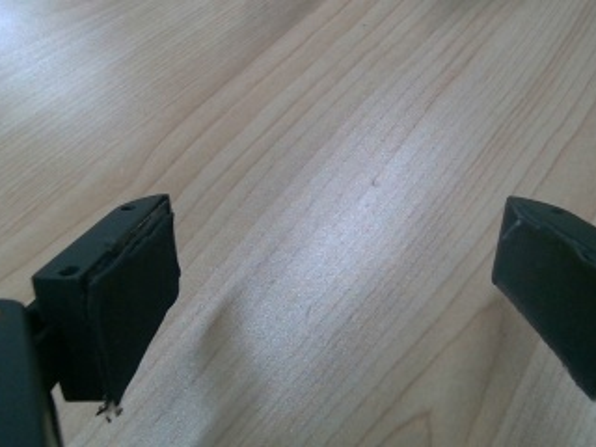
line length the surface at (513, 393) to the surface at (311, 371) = 5.5 centimetres.
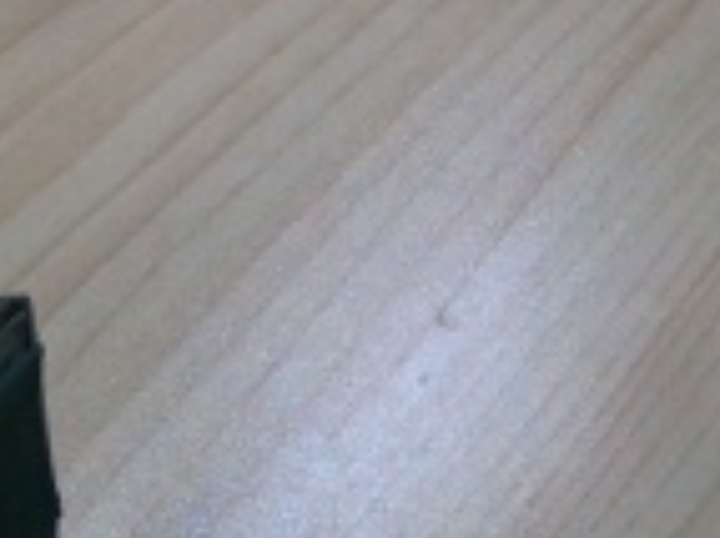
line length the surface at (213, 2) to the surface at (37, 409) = 9.4 centimetres.
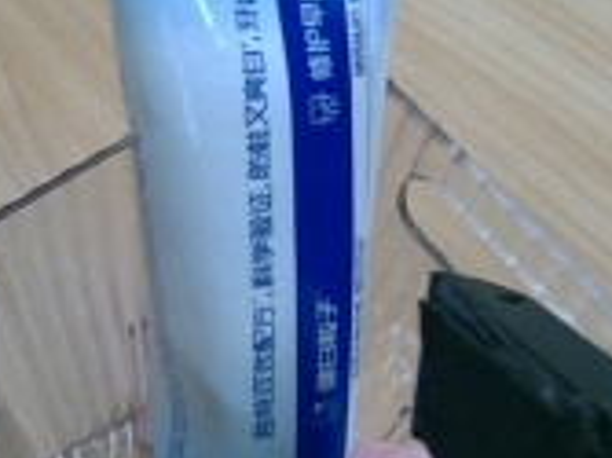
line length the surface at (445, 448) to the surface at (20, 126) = 22.0 centimetres.
